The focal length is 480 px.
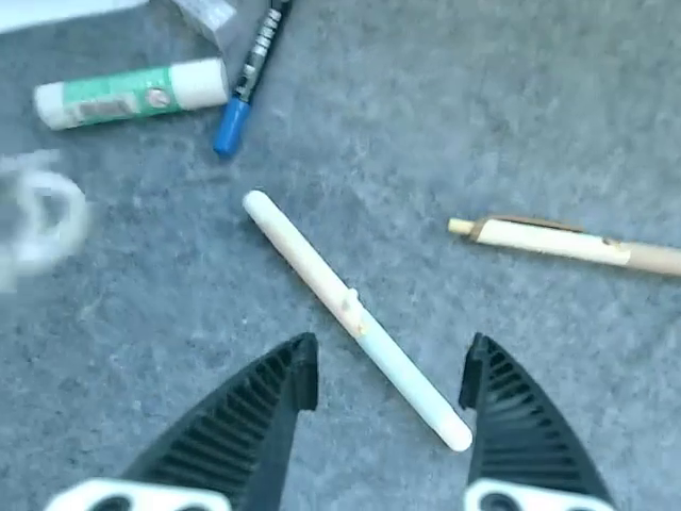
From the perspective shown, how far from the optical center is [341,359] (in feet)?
0.683

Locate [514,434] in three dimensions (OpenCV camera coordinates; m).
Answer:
(0.030, 0.033, 0.089)

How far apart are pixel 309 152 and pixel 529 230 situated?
10.5 centimetres

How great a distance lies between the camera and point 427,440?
7.98 inches

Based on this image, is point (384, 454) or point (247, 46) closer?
point (384, 454)

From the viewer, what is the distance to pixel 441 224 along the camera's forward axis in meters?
0.217

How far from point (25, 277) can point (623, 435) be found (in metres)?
0.264

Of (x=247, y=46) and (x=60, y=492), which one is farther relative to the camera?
(x=247, y=46)

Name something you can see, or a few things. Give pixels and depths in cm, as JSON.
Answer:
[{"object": "glue stick", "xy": [133, 95], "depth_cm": 20.9}, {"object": "beige pen", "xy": [569, 243], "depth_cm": 21.0}, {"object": "white pen", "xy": [351, 313], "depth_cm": 20.3}]

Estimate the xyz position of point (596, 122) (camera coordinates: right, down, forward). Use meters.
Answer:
(0.115, -0.063, 0.229)

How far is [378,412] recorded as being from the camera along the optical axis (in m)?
0.205

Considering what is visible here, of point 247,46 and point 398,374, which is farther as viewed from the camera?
point 247,46

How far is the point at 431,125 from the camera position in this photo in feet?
0.745

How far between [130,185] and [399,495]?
178mm

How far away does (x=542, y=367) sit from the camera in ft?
0.679

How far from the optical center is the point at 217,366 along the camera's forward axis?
0.669 ft

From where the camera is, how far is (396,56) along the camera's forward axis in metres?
0.234

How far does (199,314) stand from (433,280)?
4.06 inches
